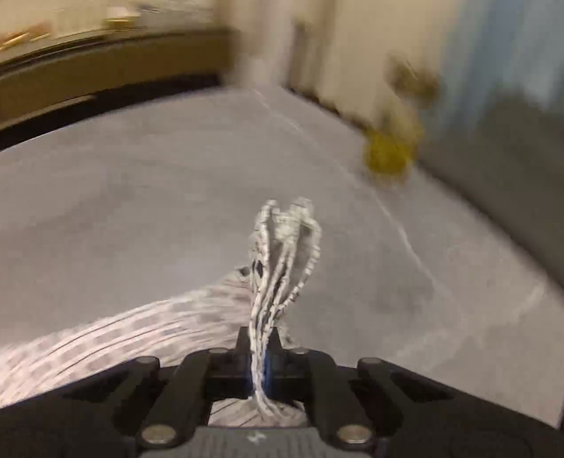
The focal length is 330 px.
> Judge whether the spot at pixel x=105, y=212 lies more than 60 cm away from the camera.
Nope.
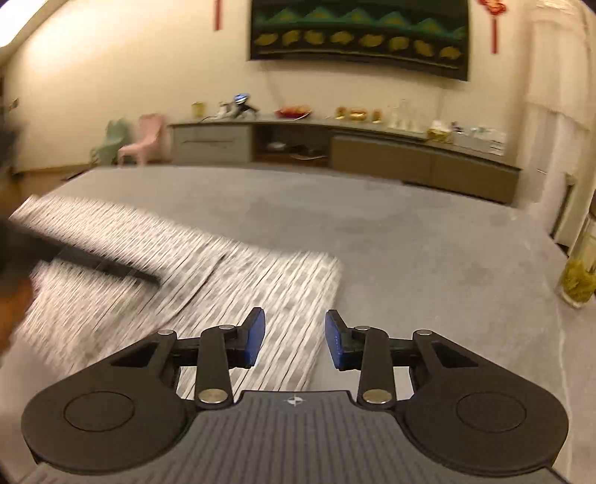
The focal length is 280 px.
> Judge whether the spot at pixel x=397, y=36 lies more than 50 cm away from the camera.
Yep.
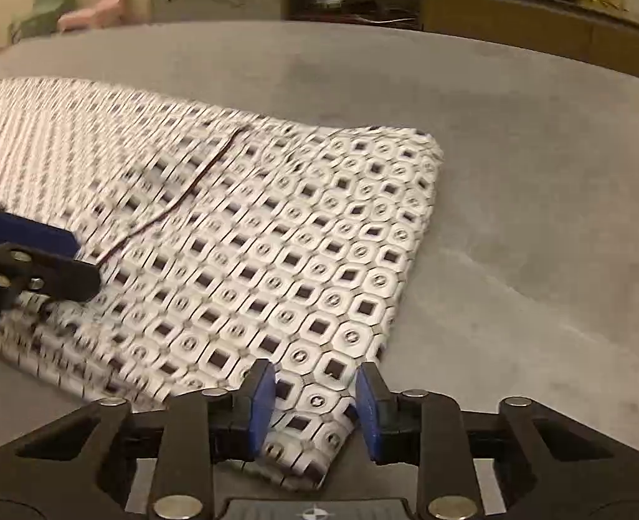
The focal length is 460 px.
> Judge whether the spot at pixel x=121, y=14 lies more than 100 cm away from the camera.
Yep.
